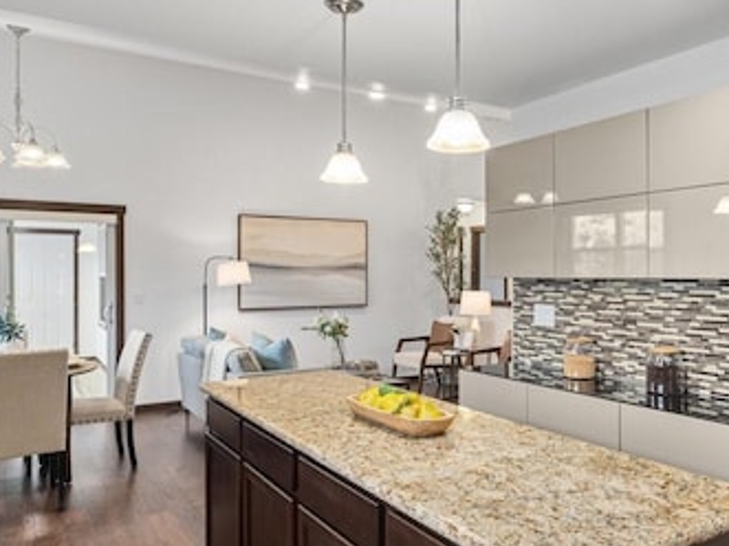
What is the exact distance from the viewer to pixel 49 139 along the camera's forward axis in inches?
262

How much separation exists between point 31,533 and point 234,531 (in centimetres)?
174

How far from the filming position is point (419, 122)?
8.43 m

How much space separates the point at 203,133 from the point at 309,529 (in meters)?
5.85

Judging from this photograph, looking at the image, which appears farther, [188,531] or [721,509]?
[188,531]

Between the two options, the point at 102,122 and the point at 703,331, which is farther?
the point at 102,122

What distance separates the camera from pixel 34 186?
6593 mm

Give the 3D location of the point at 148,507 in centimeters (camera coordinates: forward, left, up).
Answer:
(424, 125, -139)

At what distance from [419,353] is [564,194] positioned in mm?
4734

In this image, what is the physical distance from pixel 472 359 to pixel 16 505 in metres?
4.47

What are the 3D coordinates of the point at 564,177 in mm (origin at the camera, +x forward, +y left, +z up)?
(3418, -1046, 497)

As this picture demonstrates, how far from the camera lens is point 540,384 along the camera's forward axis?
3.45 meters

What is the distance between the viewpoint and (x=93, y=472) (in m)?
5.04

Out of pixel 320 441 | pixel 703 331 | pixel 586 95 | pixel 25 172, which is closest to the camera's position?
pixel 320 441

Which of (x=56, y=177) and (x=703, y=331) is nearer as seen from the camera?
(x=703, y=331)

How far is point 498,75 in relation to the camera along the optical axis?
352 centimetres

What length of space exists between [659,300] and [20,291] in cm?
730

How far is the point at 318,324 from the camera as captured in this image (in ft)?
25.1

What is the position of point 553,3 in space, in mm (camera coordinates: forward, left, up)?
(2586, -745, 1051)

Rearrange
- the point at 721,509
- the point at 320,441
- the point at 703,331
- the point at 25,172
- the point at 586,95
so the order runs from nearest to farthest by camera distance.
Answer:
the point at 721,509 < the point at 320,441 < the point at 703,331 < the point at 586,95 < the point at 25,172

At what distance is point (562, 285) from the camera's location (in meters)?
3.82

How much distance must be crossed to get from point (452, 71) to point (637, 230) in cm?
126

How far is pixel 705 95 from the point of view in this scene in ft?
8.69
